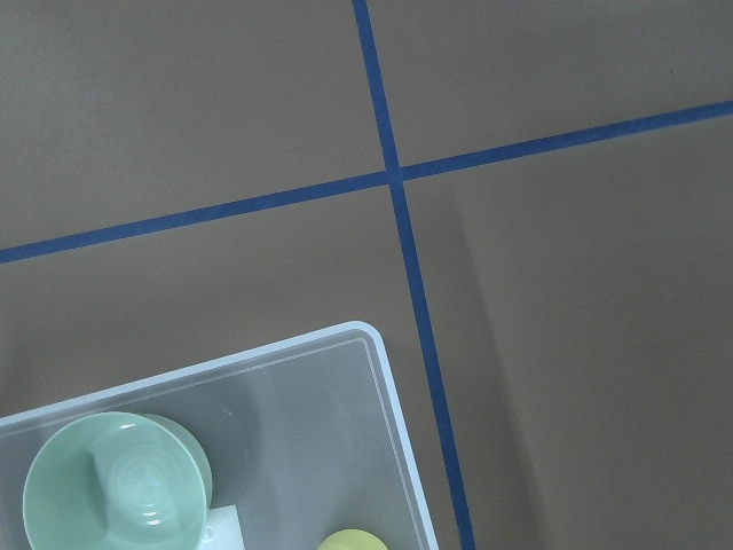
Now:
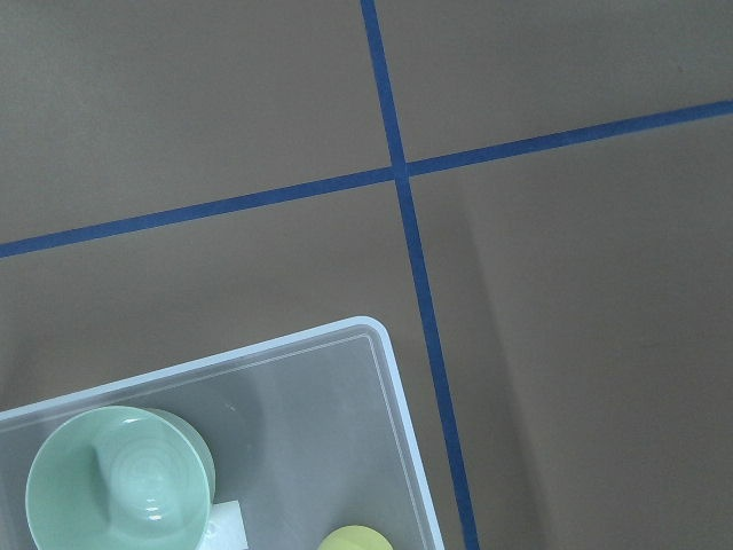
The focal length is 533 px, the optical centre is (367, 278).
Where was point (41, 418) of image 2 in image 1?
[39, 424]
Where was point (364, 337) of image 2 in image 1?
[359, 341]
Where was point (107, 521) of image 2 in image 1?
[104, 527]
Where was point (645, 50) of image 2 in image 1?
[638, 53]
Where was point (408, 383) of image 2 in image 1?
[403, 386]
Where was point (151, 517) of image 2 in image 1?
[149, 522]
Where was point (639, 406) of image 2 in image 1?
[634, 408]
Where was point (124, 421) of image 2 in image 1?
[121, 426]
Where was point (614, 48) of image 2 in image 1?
[607, 51]
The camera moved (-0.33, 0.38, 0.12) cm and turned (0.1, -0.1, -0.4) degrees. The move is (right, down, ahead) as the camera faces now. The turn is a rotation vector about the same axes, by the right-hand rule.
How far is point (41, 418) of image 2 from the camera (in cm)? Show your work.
Same point in image 1: (39, 424)
Lens distortion: small
Corrected for the turn = (39, 424) rotated by (-0.1, 0.1, 0.4) degrees = (39, 423)
Disparity in y = 423 - 418 = 5 px, too small to triangulate
Depth by eye ~ 38.5 cm
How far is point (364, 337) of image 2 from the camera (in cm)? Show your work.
Same point in image 1: (359, 341)
Lens distortion: small
Corrected for the turn = (359, 341) rotated by (-0.1, 0.1, 0.4) degrees = (359, 342)
Disparity in x = 359 - 364 = -5 px, too small to triangulate
Depth by eye ~ 37.6 cm
